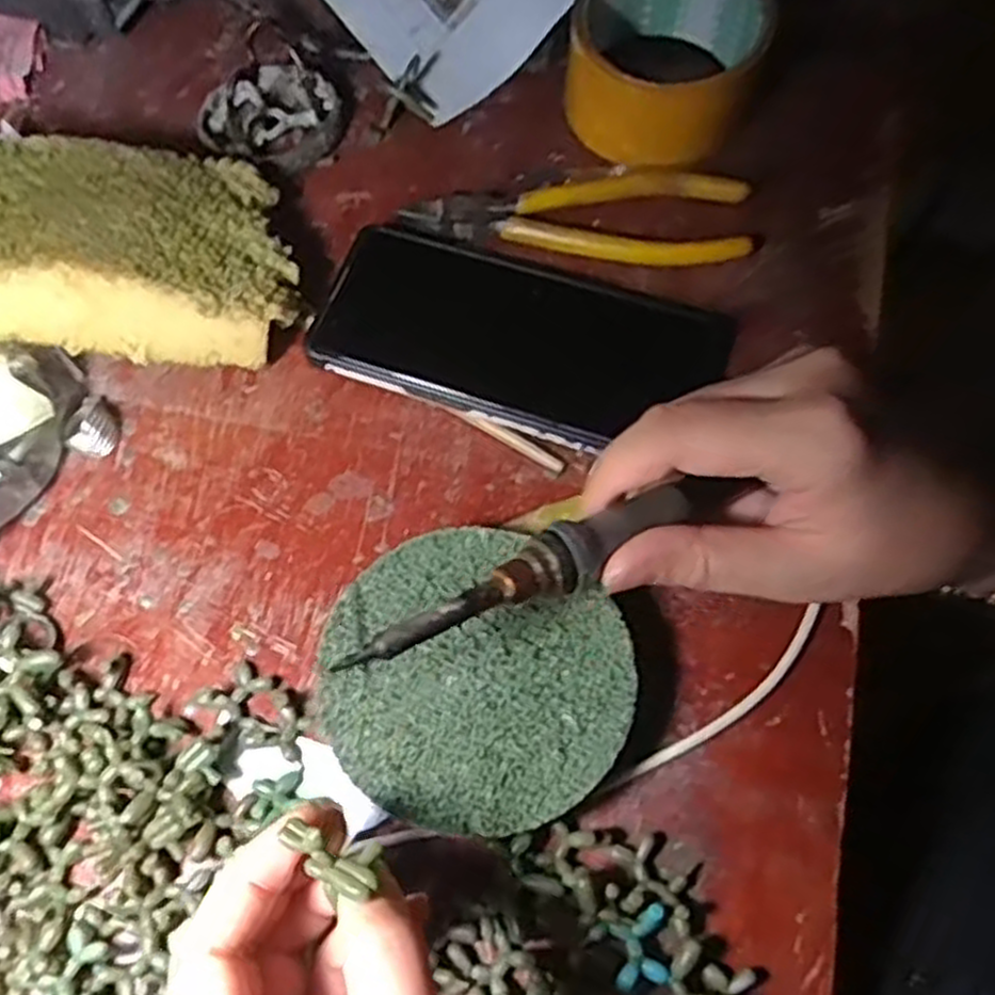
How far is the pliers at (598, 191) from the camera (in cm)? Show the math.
Opposite edges: (413, 207), (738, 205)
Real span parallel to the image plane ≈ 14.9 cm
Span in pixels = √((738 − 413)² + (207 − 205)²) = 325 px
Focal length ≈ 840 px
Distance = focal length × real span ÷ span in pixels = 840 × 14.9 ÷ 325 = 38.5 cm
